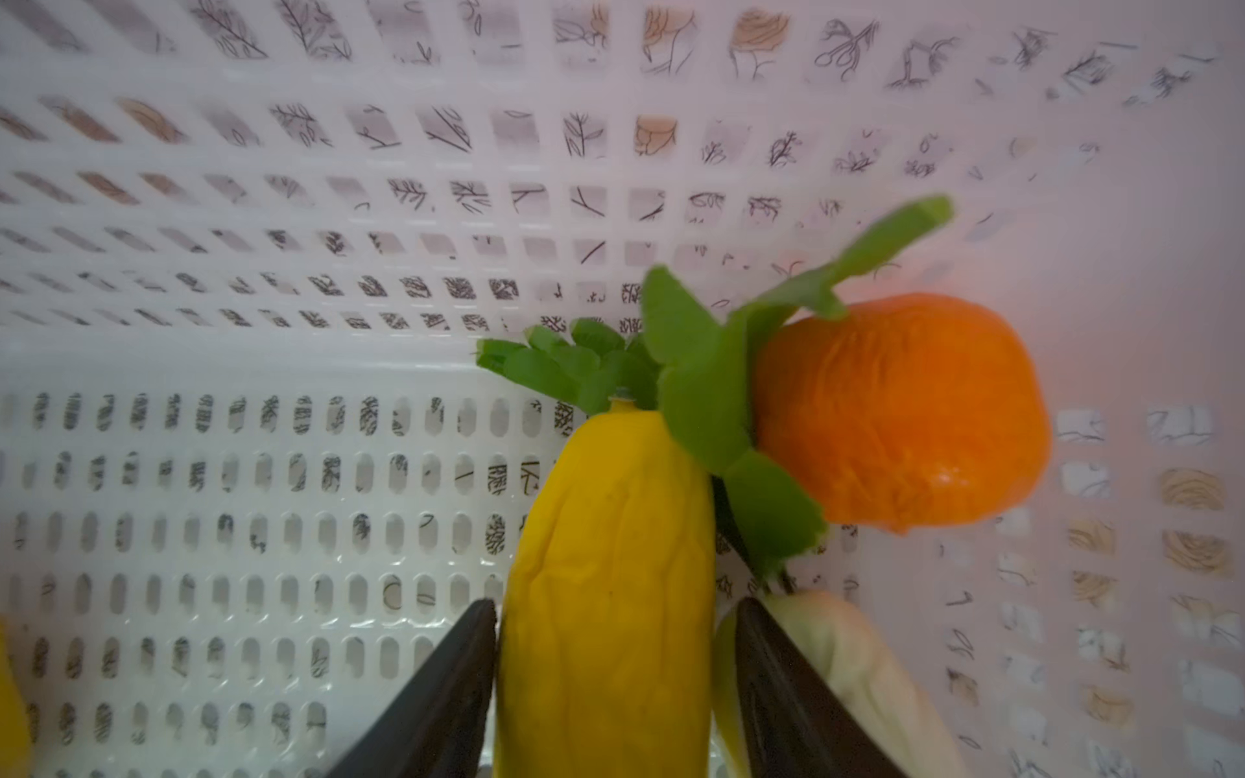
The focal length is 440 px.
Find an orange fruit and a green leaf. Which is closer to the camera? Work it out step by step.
Orange fruit: pixel (897, 398), depth ≈ 8.1 cm
Green leaf: pixel (594, 336), depth ≈ 11.5 cm
Compare the depths: 8.1 < 11.5
Closer: orange fruit
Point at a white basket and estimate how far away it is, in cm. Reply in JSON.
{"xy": [218, 638], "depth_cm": 12.5}
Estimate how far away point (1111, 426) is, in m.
0.08
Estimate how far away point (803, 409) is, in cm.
8.7
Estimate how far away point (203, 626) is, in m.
0.12
